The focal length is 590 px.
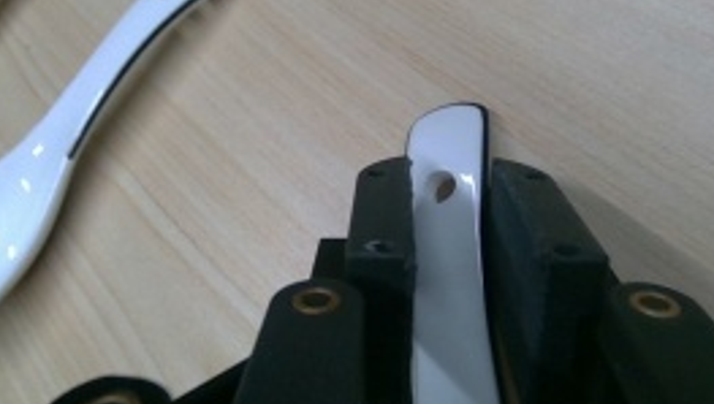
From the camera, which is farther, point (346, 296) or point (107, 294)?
point (107, 294)

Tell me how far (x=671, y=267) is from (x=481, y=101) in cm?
4.7

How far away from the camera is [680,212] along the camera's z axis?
0.099 meters

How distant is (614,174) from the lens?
0.343ft

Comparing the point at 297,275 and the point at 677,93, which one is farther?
the point at 297,275

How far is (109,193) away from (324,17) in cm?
7.3

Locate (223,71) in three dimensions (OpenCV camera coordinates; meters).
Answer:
(-0.034, -0.034, 0.153)

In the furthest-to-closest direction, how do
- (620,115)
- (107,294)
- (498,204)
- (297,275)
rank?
(107,294)
(297,275)
(620,115)
(498,204)

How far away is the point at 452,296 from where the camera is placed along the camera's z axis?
0.085 meters

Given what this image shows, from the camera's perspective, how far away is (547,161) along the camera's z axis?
11.1 cm

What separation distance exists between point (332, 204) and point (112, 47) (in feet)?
0.247

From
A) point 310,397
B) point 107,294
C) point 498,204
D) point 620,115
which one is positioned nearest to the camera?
point 310,397

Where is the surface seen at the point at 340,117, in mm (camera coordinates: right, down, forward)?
(-4, -19, 134)

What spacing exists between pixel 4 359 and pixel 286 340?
0.434 ft

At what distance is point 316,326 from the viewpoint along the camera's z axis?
0.064m

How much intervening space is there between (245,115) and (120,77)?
0.115ft

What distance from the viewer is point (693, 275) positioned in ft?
0.314

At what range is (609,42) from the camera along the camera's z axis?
11.1 centimetres

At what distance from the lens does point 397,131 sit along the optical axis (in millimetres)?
126

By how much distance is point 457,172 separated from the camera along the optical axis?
0.095m

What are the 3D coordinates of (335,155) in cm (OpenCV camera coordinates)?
(-0.5, -1.0, 13.2)

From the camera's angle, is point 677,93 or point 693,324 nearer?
point 693,324

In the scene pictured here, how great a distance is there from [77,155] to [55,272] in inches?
1.24
